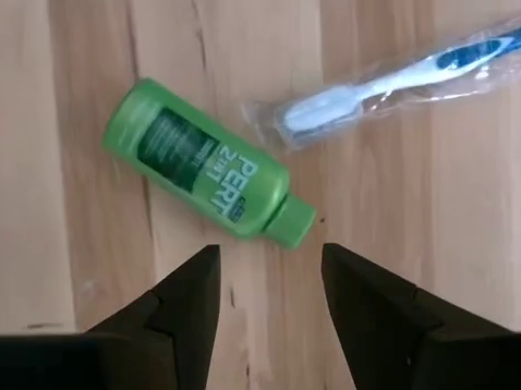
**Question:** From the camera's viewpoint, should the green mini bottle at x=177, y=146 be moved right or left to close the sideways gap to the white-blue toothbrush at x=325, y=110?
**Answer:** right

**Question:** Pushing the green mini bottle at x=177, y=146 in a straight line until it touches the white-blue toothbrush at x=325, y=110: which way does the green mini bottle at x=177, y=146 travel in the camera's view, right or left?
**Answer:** right

